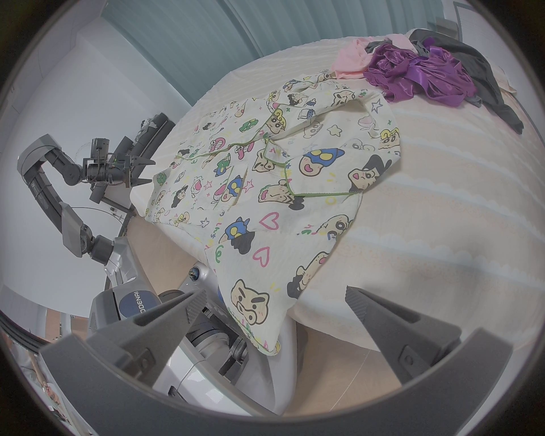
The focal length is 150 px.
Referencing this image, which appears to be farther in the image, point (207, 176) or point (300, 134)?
point (207, 176)

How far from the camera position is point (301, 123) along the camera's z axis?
0.723 feet

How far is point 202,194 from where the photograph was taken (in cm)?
26.9

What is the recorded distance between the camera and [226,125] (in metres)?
0.35

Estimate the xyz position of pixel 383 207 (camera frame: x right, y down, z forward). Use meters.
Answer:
(0.120, -0.011, 0.134)

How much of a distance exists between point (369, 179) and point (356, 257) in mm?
84

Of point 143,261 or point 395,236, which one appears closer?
point 395,236

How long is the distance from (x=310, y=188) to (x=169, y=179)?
1.379 feet

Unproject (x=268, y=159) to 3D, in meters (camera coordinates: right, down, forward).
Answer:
(-0.005, -0.087, 0.210)

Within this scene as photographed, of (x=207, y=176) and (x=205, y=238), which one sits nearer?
(x=205, y=238)

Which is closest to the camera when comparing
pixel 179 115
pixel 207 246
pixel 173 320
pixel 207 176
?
pixel 173 320

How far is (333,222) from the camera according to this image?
0.14m

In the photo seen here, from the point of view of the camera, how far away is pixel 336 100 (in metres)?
0.19

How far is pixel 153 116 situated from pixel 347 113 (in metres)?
2.78

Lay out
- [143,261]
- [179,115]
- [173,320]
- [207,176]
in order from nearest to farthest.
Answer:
[173,320] < [207,176] < [143,261] < [179,115]

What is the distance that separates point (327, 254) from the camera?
0.13m

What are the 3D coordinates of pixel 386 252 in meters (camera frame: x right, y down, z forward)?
(0.111, 0.033, 0.118)

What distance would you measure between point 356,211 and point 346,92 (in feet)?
0.70

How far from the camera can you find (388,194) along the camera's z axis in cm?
13.6

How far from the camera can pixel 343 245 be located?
0.14m

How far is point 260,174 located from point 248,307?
0.17 meters

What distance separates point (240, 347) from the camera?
0.33 m

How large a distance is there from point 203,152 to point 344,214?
0.35m
